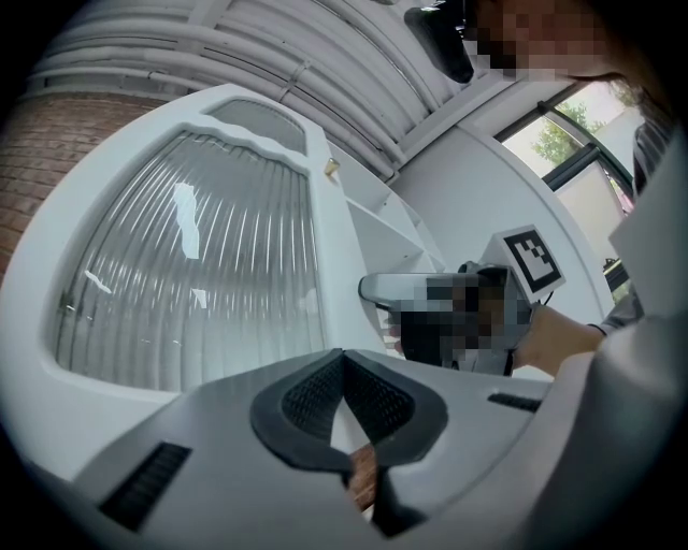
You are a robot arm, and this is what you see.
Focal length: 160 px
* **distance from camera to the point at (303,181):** 0.20 metres
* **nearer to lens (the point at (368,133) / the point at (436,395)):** the point at (436,395)
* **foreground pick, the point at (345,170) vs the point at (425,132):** the point at (345,170)
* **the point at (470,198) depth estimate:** 0.93 metres
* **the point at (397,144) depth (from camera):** 1.34 metres
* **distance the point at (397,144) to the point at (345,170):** 1.33 metres
